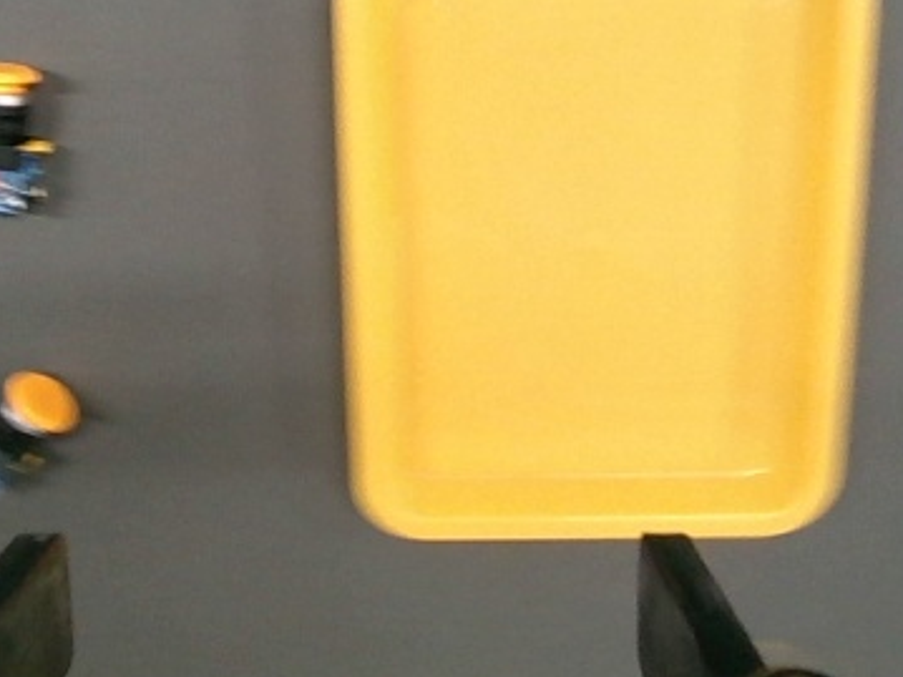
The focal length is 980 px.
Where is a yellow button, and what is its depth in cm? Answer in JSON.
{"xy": [44, 403], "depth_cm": 55.6}
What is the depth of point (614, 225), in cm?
53.5
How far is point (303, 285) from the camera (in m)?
0.554
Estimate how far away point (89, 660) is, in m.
0.618
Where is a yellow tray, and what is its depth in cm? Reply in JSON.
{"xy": [602, 122], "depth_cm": 52.2}
